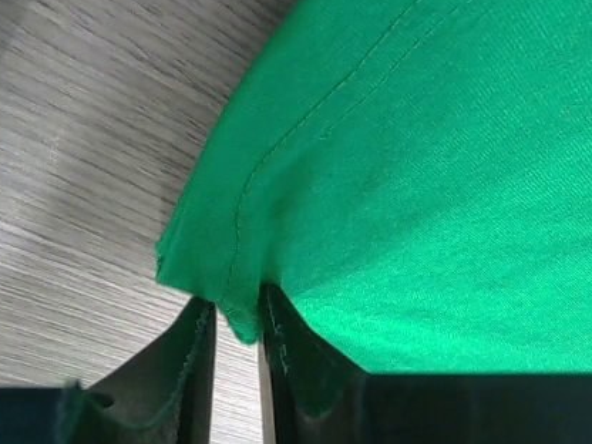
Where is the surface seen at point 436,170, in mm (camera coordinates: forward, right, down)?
(117, 28, -11)

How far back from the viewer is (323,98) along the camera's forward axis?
0.10m

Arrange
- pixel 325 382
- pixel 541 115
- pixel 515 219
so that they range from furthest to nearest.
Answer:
1. pixel 515 219
2. pixel 541 115
3. pixel 325 382

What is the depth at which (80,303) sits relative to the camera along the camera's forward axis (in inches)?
5.96

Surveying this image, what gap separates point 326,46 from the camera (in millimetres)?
93

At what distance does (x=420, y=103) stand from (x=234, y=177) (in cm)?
3.9

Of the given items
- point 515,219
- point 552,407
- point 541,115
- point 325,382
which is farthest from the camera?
point 515,219

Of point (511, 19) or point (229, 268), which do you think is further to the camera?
point (229, 268)

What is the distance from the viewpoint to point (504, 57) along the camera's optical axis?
97mm

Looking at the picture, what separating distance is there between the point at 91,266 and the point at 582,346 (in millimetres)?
147

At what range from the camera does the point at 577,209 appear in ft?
0.42

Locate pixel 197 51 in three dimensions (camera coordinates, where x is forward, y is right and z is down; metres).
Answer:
(0.093, -0.017, -0.029)

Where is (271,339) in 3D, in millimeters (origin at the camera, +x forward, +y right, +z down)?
(106, -5, 22)

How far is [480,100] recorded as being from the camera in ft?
0.34

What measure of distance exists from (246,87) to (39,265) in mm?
77

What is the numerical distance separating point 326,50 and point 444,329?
0.320 feet

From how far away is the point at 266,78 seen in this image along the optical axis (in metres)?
0.10

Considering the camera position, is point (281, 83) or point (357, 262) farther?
point (357, 262)

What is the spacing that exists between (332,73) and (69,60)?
0.04 m

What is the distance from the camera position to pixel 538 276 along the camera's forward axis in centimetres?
14.5

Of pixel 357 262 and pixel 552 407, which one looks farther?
pixel 357 262

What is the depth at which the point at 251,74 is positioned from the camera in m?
0.10

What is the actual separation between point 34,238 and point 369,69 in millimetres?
87
